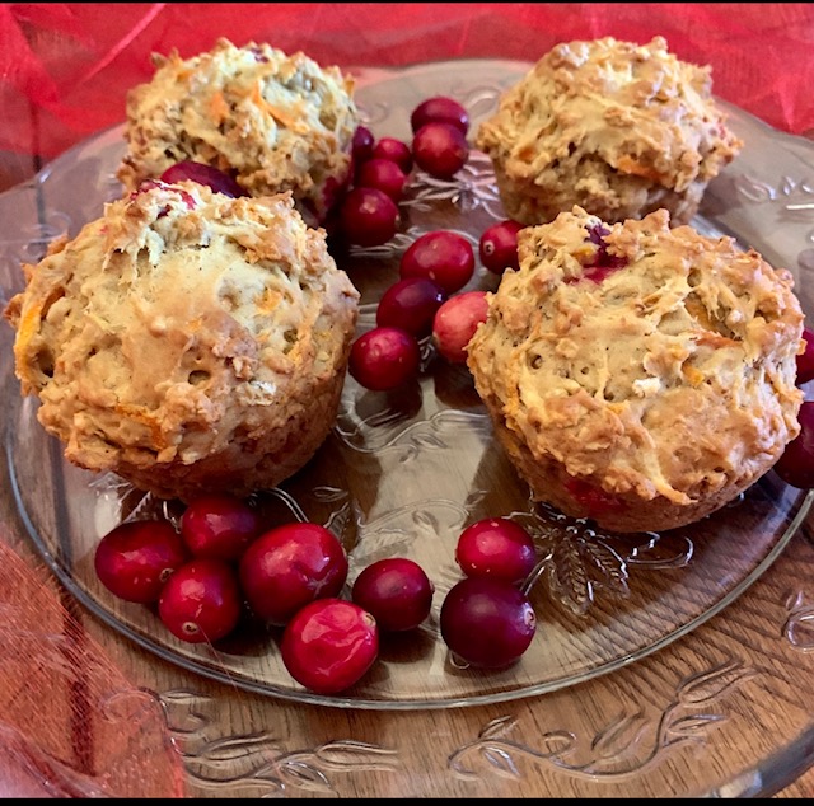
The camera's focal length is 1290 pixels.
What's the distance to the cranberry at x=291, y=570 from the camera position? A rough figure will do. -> 266 mm
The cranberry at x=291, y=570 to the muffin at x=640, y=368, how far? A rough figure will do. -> 82 mm
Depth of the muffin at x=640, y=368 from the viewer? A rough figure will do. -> 262 mm
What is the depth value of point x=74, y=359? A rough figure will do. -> 268 mm
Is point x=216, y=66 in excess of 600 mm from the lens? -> No
